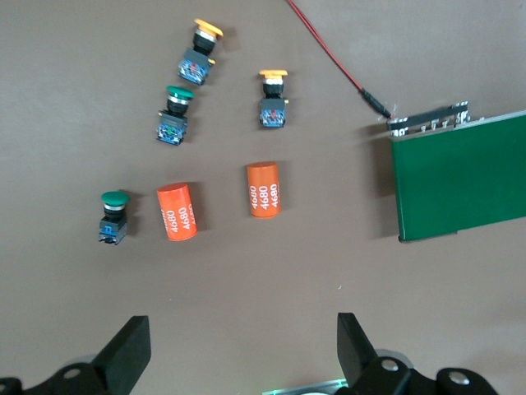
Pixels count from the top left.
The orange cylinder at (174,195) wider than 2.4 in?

no

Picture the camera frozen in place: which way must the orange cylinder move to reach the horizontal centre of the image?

right

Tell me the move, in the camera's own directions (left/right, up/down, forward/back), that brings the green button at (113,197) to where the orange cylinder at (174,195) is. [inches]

right by 3.8 in, up by 0.1 in, back by 0.4 in

